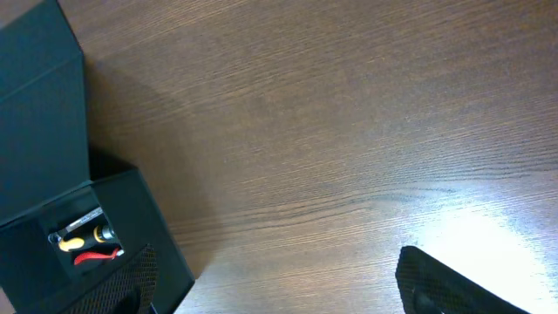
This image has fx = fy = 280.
**Operator check: the screwdriver at [84, 241] left or right of TCP?
[A] left
[B] right**
A

**Need the left-right offset of the lid wrt the fingertips.
[A] right 11 inches
[B] left 11 inches**
B

**how far do the fingers have to go forward to get to the screwdriver at [84, 241]
[A] 1 inch
[B] 3 inches
[C] 5 inches
[D] 9 inches**
D

**Robot, how far forward along the gripper's pointing direction is the lid from your fingertips?
[A] 2 inches
[B] 6 inches
[C] 4 inches
[D] 9 inches**
D

